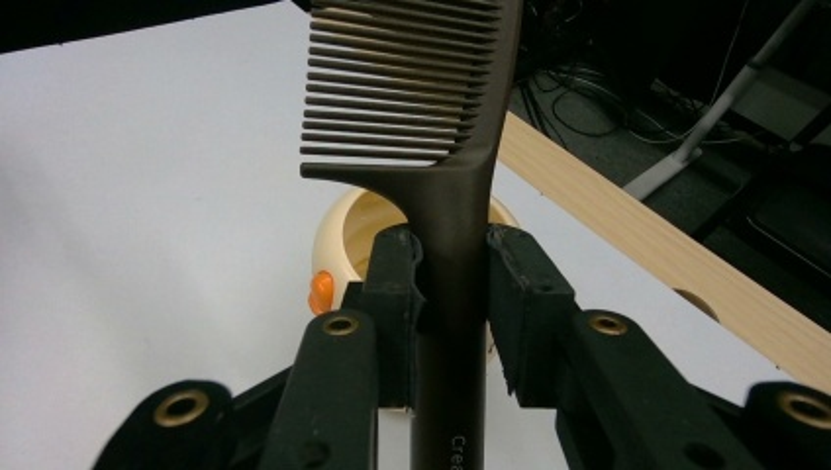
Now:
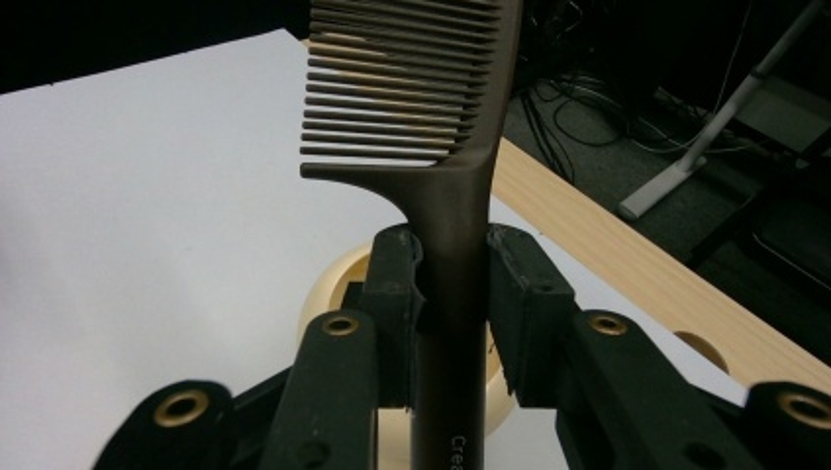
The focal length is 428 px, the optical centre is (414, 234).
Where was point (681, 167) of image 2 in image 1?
[677, 158]
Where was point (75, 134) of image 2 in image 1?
[85, 91]
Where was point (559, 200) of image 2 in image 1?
[559, 167]
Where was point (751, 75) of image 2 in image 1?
[748, 65]
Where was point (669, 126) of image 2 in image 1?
[666, 118]
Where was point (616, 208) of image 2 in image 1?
hidden
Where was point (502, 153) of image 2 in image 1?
[504, 122]
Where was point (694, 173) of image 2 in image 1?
[690, 164]
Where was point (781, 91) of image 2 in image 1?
[776, 82]
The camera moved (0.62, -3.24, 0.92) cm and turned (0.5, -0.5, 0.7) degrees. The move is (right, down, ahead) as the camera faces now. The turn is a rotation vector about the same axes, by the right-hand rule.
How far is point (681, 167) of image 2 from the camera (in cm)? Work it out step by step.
Same point in image 1: (677, 158)
Lens distortion: small
Without the rotation = (677, 158) rotated by (-0.5, 0.5, -0.7) degrees = (681, 158)
Disparity in y = 158 - 167 = -9 px, too small to triangulate
Depth by eye ≈ 142.6 cm
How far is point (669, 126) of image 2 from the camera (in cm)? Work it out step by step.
Same point in image 1: (666, 118)
Lens distortion: small
Without the rotation = (666, 118) rotated by (-0.5, 0.5, -0.7) degrees = (669, 118)
Disparity in y = 118 - 126 = -8 px, too small to triangulate
Depth by eye ≈ 162.2 cm
